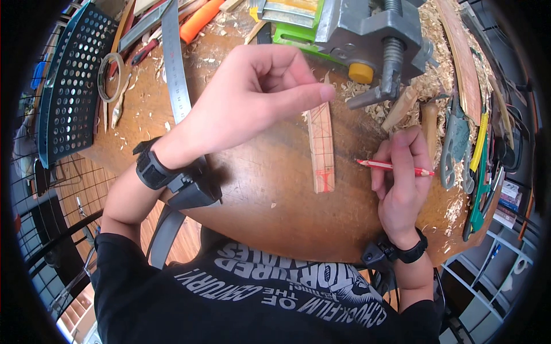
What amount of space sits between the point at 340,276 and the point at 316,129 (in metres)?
0.21

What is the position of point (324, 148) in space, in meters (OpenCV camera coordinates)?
(0.049, -0.027, 0.186)

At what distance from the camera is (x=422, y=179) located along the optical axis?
12.4 centimetres

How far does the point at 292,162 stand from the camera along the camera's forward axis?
0.664ft

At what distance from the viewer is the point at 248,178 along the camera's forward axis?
0.21 meters

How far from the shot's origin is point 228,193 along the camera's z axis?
21.2cm

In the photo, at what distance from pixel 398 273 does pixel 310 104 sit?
0.32m

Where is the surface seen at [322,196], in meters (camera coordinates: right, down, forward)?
(0.054, 0.029, 0.212)

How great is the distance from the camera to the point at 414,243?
6.28 inches

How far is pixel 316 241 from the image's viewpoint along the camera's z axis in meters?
0.23

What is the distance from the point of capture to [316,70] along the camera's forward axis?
0.579 feet

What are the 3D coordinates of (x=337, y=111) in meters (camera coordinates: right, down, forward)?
(0.067, -0.072, 0.188)

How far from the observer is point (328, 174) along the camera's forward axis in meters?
0.19

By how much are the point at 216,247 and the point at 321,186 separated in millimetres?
222

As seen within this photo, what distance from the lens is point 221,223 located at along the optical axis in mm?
222
